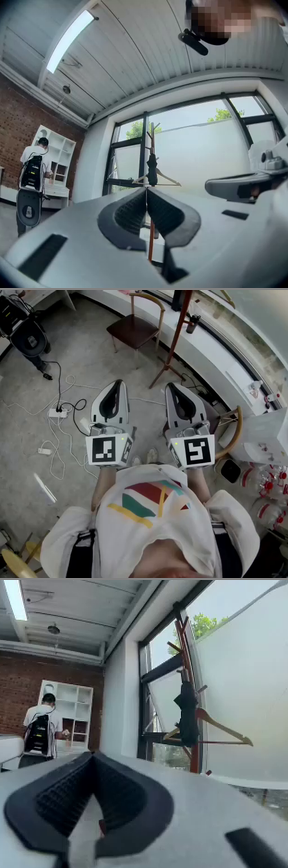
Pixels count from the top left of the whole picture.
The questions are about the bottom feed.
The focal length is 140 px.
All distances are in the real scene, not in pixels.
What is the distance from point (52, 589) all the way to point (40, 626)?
3.137 ft

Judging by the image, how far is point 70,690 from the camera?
2.297 m

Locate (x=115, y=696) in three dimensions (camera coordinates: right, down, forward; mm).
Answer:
(-446, -436, 2232)

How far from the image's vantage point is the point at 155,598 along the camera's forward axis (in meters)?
1.221

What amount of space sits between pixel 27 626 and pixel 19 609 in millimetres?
971

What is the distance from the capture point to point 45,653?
1.993 meters

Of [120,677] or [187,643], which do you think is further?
[120,677]

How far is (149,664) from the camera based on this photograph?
212.4 centimetres

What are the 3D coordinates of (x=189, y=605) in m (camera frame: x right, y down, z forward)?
(0.638, -1.265, 1.283)

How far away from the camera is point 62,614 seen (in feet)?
4.806

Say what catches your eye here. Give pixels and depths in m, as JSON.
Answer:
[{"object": "umbrella", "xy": [187, 712], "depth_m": 0.589}]

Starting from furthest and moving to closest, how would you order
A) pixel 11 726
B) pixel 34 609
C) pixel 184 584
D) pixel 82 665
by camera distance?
pixel 82 665 → pixel 11 726 → pixel 34 609 → pixel 184 584

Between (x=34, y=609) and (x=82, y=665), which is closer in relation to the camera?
(x=34, y=609)

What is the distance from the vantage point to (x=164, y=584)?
3.460ft

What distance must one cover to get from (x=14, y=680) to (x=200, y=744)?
125.07 inches

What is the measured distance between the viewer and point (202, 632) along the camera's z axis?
125.0 centimetres

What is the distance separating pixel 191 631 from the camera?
1321 millimetres

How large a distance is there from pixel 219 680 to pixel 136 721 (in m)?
1.190
